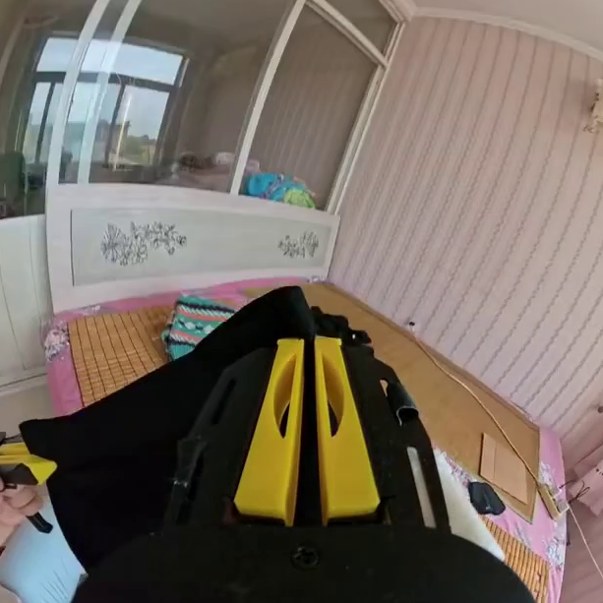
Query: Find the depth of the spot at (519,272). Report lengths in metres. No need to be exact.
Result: Roughly 1.26 m
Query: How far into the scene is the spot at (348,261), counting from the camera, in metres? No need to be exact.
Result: Roughly 2.01 m
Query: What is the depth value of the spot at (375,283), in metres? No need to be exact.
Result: Roughly 1.89 m
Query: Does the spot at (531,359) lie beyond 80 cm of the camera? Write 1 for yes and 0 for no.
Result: 1
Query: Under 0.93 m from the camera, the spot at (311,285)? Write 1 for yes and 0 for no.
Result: 0
